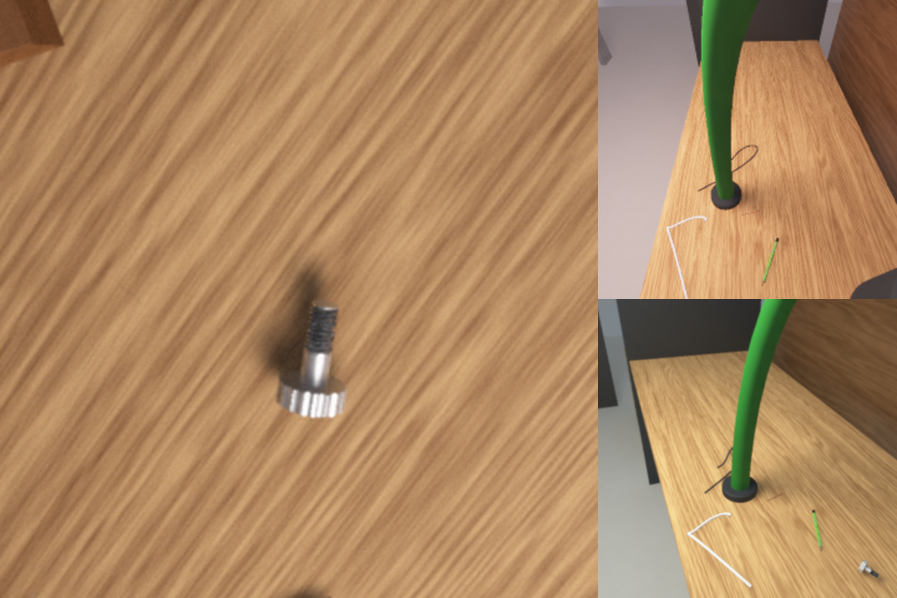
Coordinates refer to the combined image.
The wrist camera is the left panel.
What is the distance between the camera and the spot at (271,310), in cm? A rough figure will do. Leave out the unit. 34
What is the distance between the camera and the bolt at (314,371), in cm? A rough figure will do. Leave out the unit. 33
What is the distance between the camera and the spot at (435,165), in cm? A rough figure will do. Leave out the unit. 33
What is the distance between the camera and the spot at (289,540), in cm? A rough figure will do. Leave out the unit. 36
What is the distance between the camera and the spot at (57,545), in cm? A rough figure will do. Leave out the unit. 37
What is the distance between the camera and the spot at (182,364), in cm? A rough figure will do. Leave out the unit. 35
